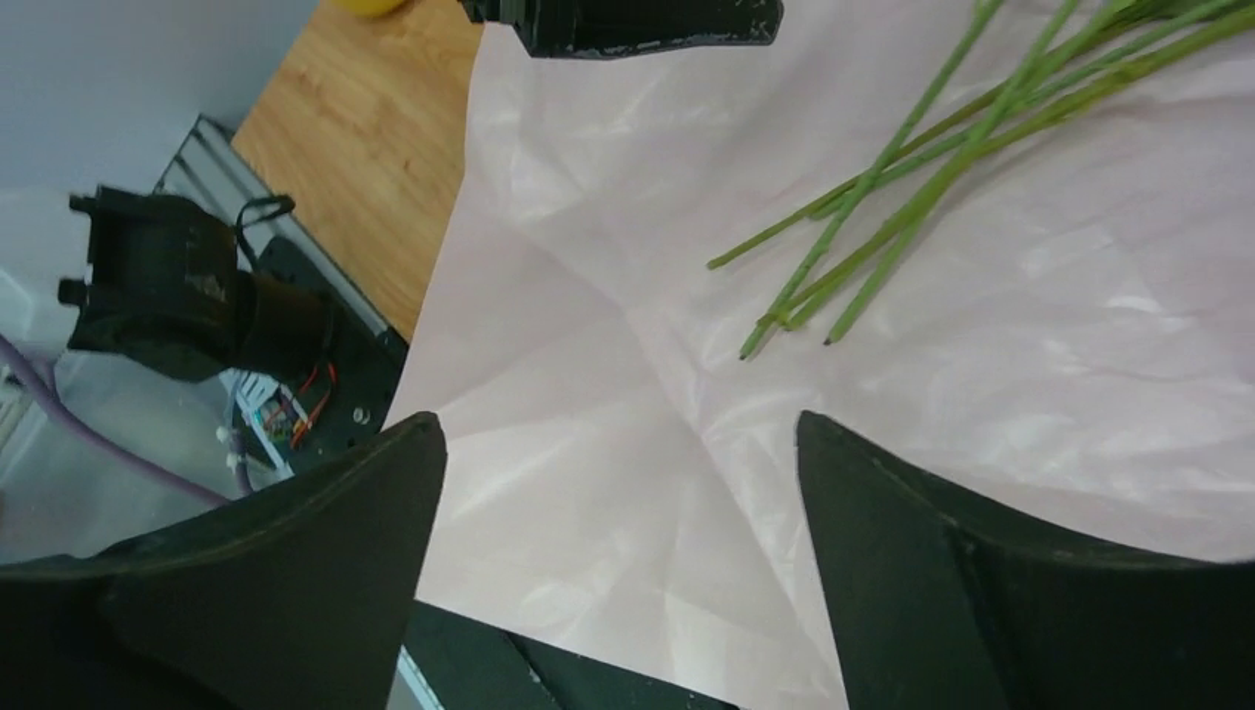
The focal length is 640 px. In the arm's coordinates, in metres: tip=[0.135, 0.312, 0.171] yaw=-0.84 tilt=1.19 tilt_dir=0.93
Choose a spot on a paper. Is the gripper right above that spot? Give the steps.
Paper: pixel (1044, 363)
Where the gripper would land: (768, 473)
Gap right in the picture ≈ 0.111 m
Gap up in the picture ≈ 0.039 m
Picture right, in the arm's axes = (cos(yaw), sin(yaw)) = (cos(-0.84), sin(-0.84)) = (0.667, -0.745)
Picture up, in the arm's axes = (-sin(yaw), cos(yaw)) = (0.745, 0.667)
Move = gap right × picture right + gap up × picture up = 0.111 × (0.667, -0.745) + 0.039 × (0.745, 0.667) = (0.103, -0.057) m
New position = tip + move = (0.135, 0.312) + (0.103, -0.057) = (0.238, 0.255) m
Length of the move = √(0.103² + (-0.057)²) = 0.118 m
Lined up (within 0.02 m)? 0.118 ≥ 0.02, so no
